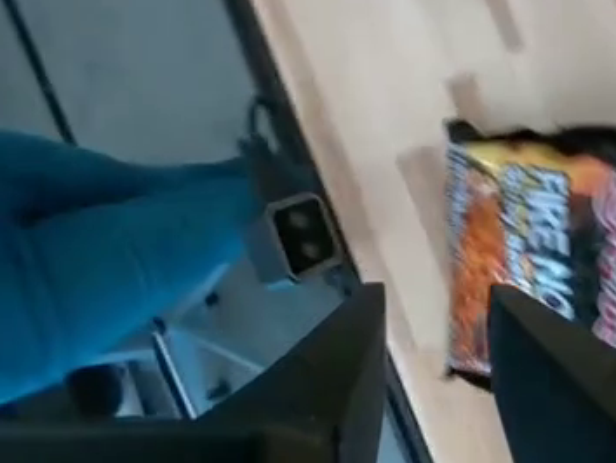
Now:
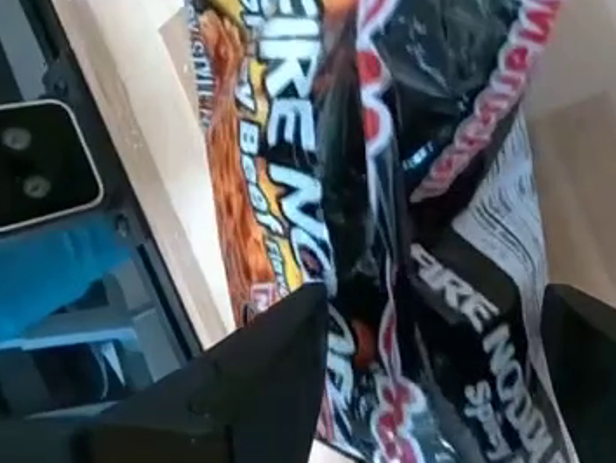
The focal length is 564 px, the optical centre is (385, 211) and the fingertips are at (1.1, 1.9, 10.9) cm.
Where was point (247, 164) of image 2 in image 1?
[511, 253]
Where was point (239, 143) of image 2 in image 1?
[504, 242]
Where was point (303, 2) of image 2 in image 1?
[559, 187]
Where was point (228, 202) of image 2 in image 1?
[484, 268]
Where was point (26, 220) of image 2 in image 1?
[304, 270]
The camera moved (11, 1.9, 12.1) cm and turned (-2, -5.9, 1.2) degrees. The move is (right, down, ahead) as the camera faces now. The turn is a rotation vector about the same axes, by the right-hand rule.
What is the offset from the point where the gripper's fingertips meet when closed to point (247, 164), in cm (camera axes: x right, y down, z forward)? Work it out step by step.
Same point in image 1: (511, 253)
Lens distortion: small
Corrected for the turn = (511, 253) rotated by (2, 5.9, -1.2) degrees = (574, 231)
Disparity in x = 574 - 247 = 327 px
Pixels from centre = 574 - 385 = 189 px
Depth = (focal length * move right - pixels from centre * move ahead) / disparity = (564 * 11 - 189 * 12.1) / 327 = (6204 - 2286.9) / 327 = 3917.1 / 327 = 12.0 cm
Right of the camera = (x - centre x) * depth / focal length = (247 - 385) * 12.0 / 564 = -2.9 cm
Down from the camera = (y - centre y) * depth / focal length = (164 - 211) * 12.0 / 564 = -1.0 cm
Offset = (right, down, depth) - fingertips = (-2.9, -1.0, 12.0) - (1.1, 1.9, 10.9) = (-4.0, -2.9, 1.1) cm
Would closing now pinch that exact spot? no
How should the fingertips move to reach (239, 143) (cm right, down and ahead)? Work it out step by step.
Same point in image 1: (504, 242)
Lens distortion: small
Corrected for the turn = (504, 242) rotated by (2, 5.9, -1.2) degrees = (566, 220)
Disparity in x = 566 - 239 = 327 px
Pixels from centre = 566 - 385 = 181 px
Depth = (focal length * move right - pixels from centre * move ahead) / disparity = (564 * 11 - 181 * 12.1) / 327 = (6204 - 2190.1) / 327 = 4013.9 / 327 = 12.3 cm
Right of the camera = (x - centre x) * depth / focal length = (239 - 385) * 12.3 / 564 = -3.2 cm
Down from the camera = (y - centre y) * depth / focal length = (143 - 211) * 12.3 / 564 = -1.5 cm
Offset = (right, down, depth) - fingertips = (-3.2, -1.5, 12.3) - (1.1, 1.9, 10.9) = (-4.3, -3.4, 1.4) cm
Would closing now pinch that exact spot? no
